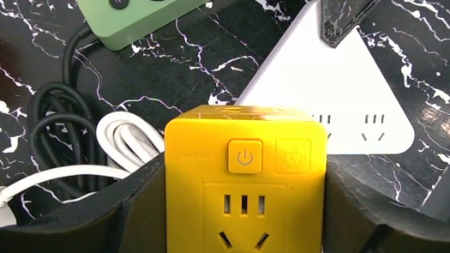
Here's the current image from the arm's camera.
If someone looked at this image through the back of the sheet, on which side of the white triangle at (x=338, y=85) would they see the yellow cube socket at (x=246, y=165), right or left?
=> Right
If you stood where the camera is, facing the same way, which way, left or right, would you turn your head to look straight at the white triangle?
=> Right
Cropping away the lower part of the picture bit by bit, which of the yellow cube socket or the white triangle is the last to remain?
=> The white triangle
